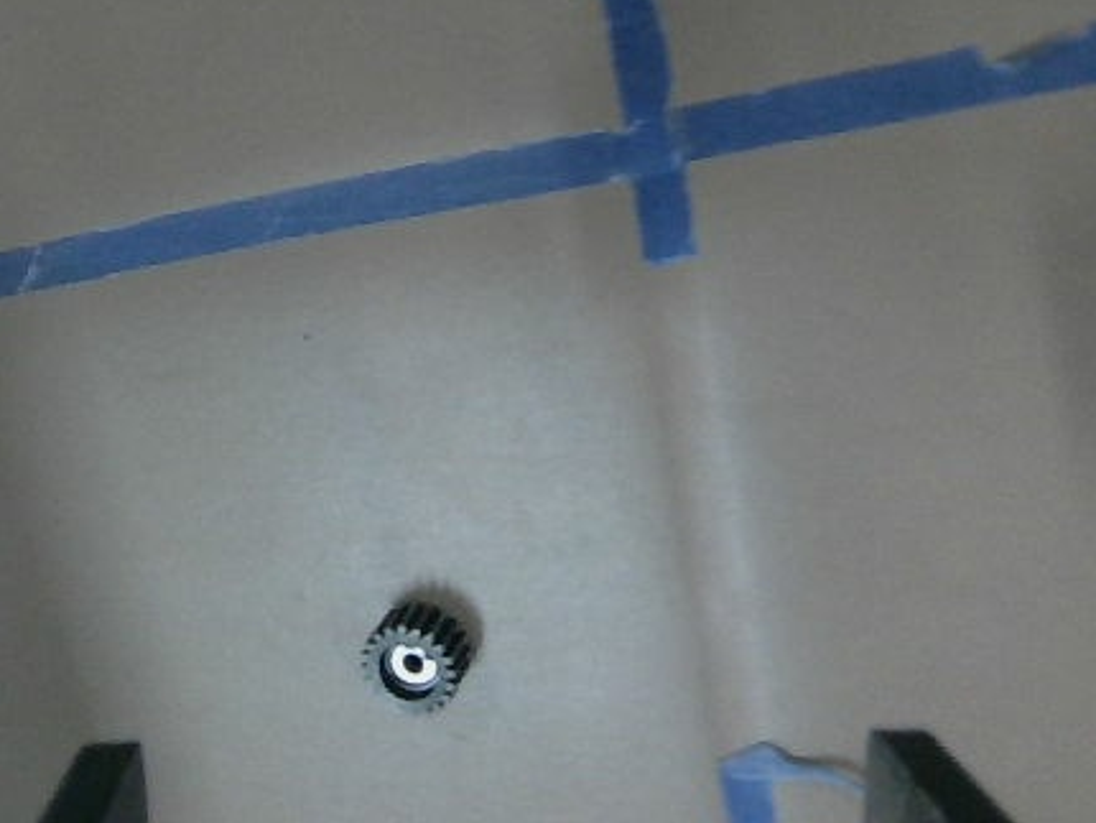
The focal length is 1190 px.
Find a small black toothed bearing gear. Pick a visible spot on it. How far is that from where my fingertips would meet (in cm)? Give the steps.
Where the fingertips would meet: at (497, 763), depth ≈ 16.0 cm
Small black toothed bearing gear: at (419, 653), depth ≈ 25.4 cm
Ahead = object depth - fingertip depth = 25.4 - 16.0 = 9.4 cm
Right of the fingertips ≈ -1.0 cm
Down from the fingertips ≈ 1.0 cm
Straight-line distance = √(ahead² + right² + down²) = √(9.4² + (-1.0)² + 1.0²) = 9.5 cm
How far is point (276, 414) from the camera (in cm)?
25.6
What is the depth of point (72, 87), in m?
0.252
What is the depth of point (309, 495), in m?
0.259
